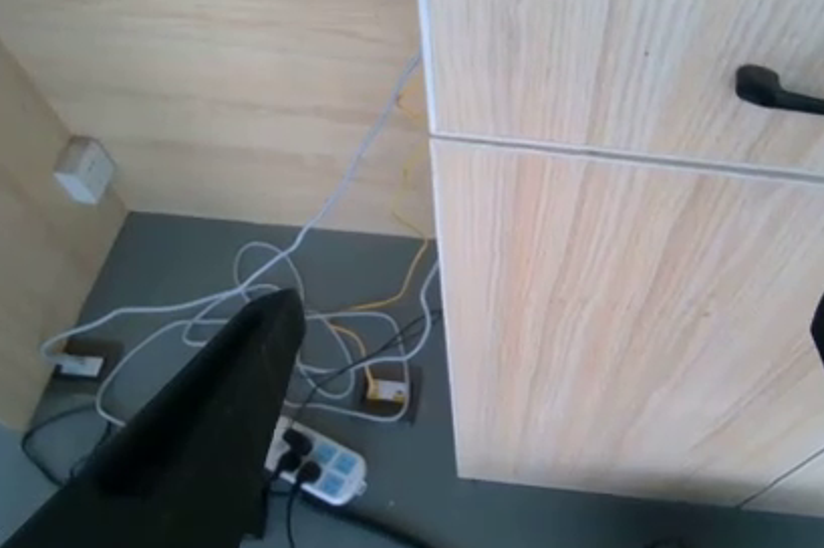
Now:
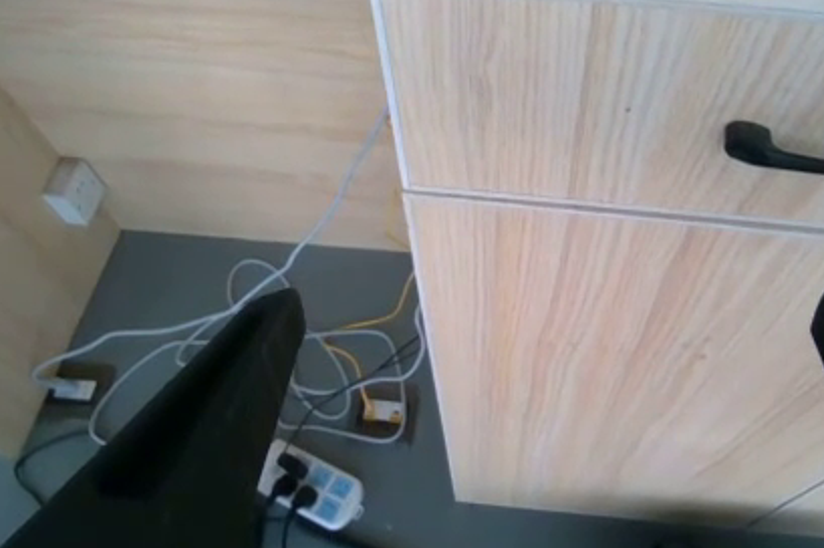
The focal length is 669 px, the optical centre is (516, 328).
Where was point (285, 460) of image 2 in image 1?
[290, 435]
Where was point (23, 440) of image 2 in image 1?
[30, 413]
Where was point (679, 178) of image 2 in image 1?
[692, 123]
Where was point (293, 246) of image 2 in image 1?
[298, 229]
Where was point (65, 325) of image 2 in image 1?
[73, 301]
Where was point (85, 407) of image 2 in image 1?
[92, 383]
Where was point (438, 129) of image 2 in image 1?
[468, 72]
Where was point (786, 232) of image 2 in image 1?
[790, 181]
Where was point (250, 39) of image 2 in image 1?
[265, 18]
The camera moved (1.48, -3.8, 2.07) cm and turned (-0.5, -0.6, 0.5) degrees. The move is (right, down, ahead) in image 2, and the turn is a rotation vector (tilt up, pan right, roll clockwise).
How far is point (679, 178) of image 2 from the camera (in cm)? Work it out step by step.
Same point in image 1: (692, 123)
Lens distortion: small
Corrected for the turn = (692, 123) rotated by (0.5, 0.6, -0.5) degrees = (698, 114)
Parallax in y = 114 - 178 = -64 px
Pixels from centre = 114 - 328 = -214 px
Depth = (focal length * move down - pixels from centre * move ahead) / parallax = (669 * (-3.8) - (-214) * 2.07) / (-64) = (-2542.2 - (-442.98)) / (-64) = -2099.22 / (-64) = 32.8 cm
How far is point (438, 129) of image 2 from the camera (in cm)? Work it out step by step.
Same point in image 1: (468, 72)
Lens distortion: small
Corrected for the turn = (468, 72) rotated by (0.5, 0.6, -0.5) degrees = (473, 66)
Parallax in y = 66 - 129 = -63 px
Pixels from centre = 66 - 328 = -262 px
Depth = (focal length * move down - pixels from centre * move ahead) / parallax = (669 * (-3.8) - (-262) * 2.07) / (-63) = (-2542.2 - (-542.34)) / (-63) = -1999.86 / (-63) = 31.7 cm
